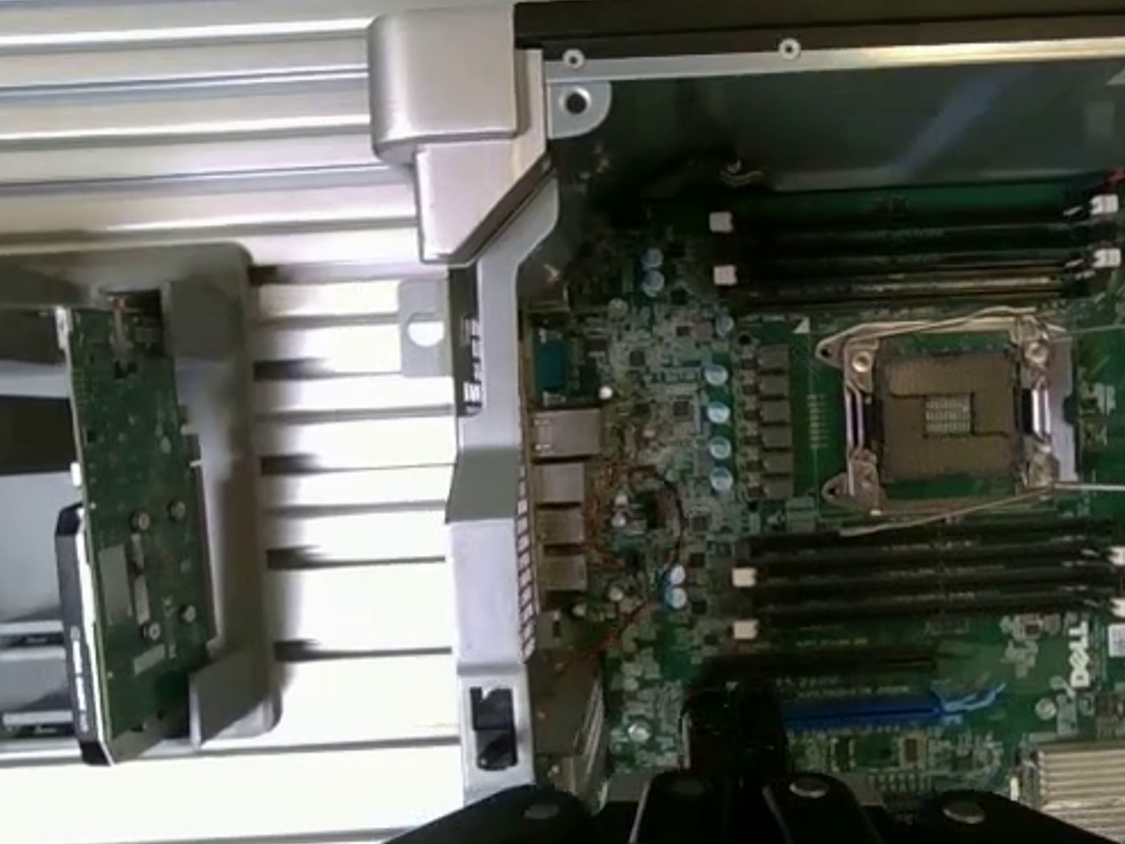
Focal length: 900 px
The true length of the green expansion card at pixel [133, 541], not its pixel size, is 15.5 centimetres.
